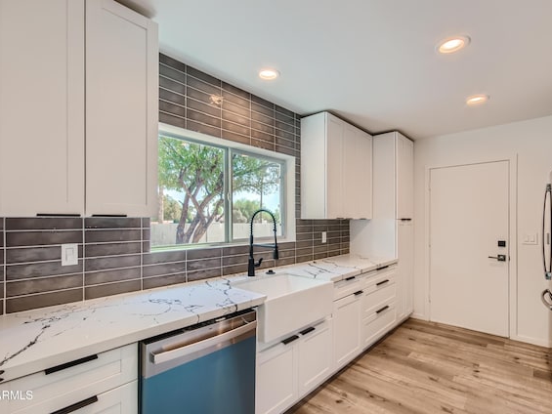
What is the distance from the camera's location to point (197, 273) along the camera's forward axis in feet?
7.23

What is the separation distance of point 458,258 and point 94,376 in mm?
3900

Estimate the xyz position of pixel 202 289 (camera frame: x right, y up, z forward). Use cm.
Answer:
(-47, -53, 196)

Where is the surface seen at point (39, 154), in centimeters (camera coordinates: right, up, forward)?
(-99, 22, 128)

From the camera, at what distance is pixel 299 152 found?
3.17 metres

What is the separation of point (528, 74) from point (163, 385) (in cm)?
304

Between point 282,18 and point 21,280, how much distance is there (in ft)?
6.12

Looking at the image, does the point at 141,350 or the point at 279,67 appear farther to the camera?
the point at 279,67

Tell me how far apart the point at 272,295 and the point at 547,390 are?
7.77 ft

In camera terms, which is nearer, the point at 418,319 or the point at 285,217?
the point at 285,217

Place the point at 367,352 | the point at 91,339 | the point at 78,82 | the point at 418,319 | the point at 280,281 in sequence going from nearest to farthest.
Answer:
1. the point at 91,339
2. the point at 78,82
3. the point at 280,281
4. the point at 367,352
5. the point at 418,319

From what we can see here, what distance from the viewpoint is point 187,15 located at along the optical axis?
1.64m

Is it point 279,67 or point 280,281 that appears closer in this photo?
point 279,67

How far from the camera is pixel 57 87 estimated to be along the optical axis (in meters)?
1.33

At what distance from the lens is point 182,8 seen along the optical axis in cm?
159

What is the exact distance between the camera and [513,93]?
2571 millimetres

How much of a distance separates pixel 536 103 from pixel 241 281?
309cm

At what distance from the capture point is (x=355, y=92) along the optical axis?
2.57 m

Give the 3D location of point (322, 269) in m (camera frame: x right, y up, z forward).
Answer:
(0.44, -0.58, 2.83)

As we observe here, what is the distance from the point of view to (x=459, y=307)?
3.72 metres

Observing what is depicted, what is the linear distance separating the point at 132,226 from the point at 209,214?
27.1 inches

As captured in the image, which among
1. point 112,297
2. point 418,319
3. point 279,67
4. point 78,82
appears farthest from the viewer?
point 418,319

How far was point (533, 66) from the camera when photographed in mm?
2112
